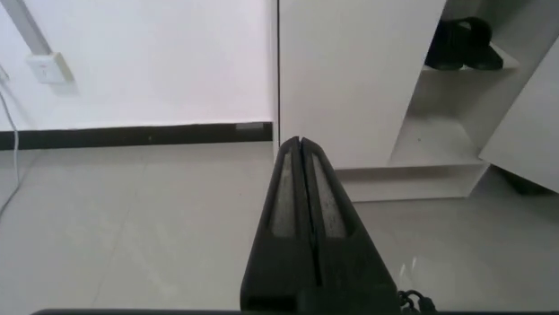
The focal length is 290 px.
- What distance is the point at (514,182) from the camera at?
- 30.4 in.
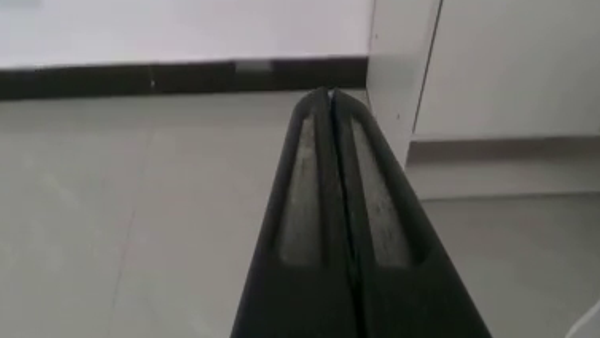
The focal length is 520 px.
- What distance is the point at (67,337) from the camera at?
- 23.8 in.
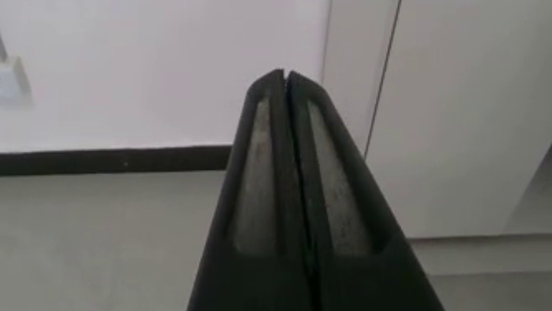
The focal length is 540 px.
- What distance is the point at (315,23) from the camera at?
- 32.8 in.
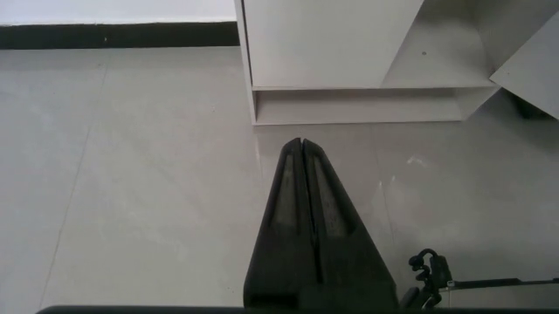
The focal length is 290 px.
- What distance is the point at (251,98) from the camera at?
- 21.3 in.
